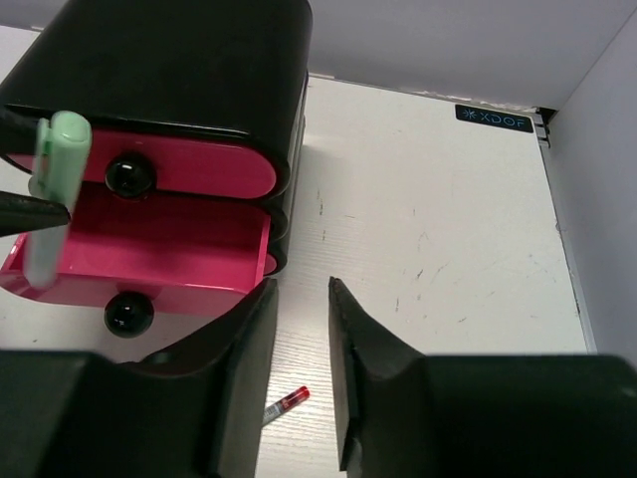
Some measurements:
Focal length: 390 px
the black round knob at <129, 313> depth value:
251 millimetres
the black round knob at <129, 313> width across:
30 millimetres
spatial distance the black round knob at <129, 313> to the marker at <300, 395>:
153 millimetres
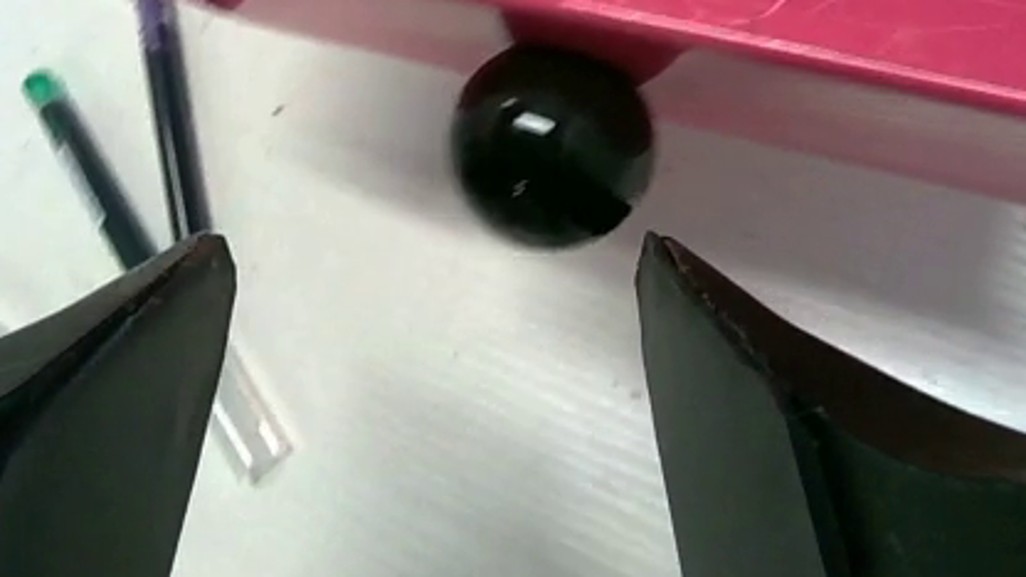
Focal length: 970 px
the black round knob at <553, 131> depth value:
132 millimetres
